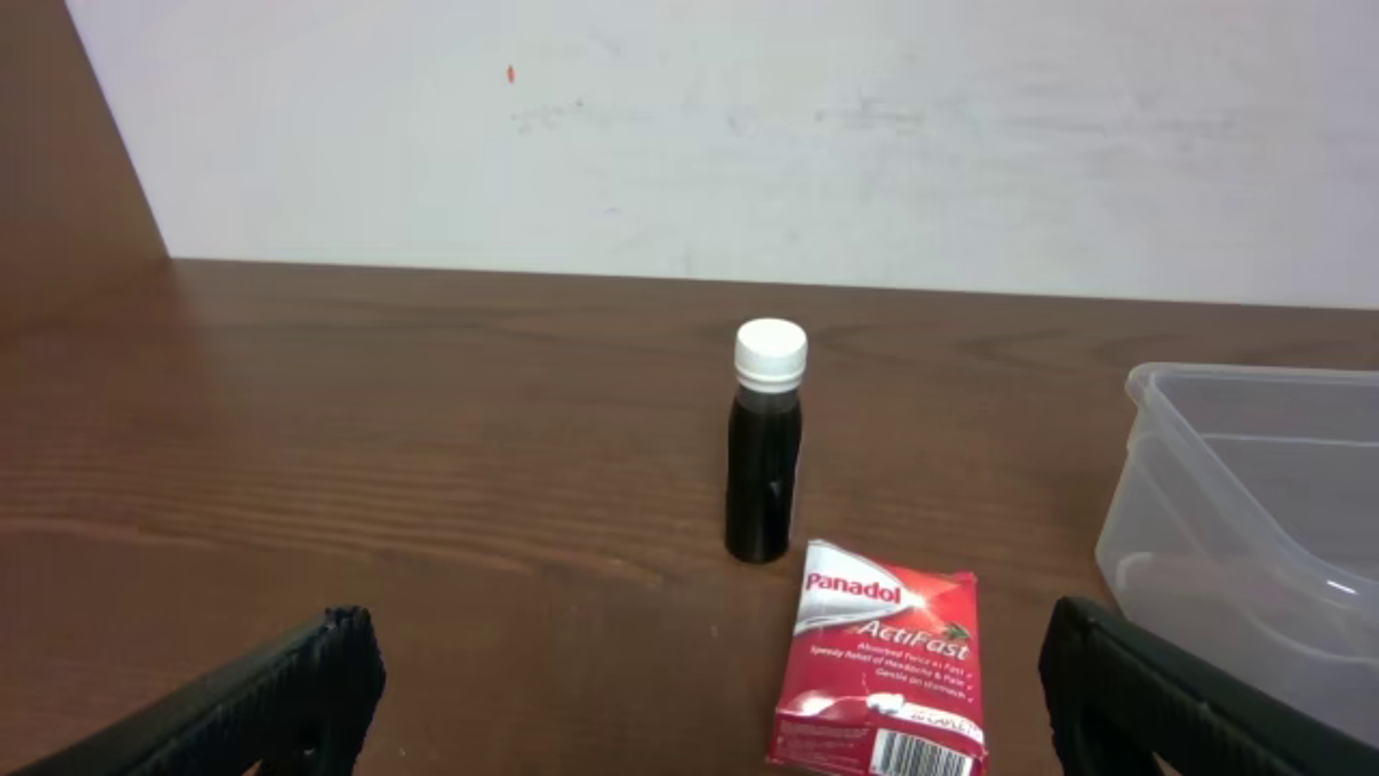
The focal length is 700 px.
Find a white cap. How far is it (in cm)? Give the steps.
Location: (772, 343)
Opposite edges: (771, 320), (771, 391)
Span in the image = 391 − 320 = 71 px
Actual span ≈ 3.0 cm
Distance = focal length × actual span / span in the image = 700 × 3.0 / 71 = 29.6 cm
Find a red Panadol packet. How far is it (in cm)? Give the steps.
Location: (878, 710)
Opposite edges: (792, 651), (980, 688)
Span in the image = √((980 − 792)² + (688 − 651)²) = 192 px
Actual span ≈ 6.5 cm
Distance = focal length × actual span / span in the image = 700 × 6.5 / 192 = 23.7 cm
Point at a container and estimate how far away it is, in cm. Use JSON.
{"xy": [1237, 548], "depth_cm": 24.0}
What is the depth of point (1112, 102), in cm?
51.1
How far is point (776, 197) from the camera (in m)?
0.571
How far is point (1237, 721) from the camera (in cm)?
6.3
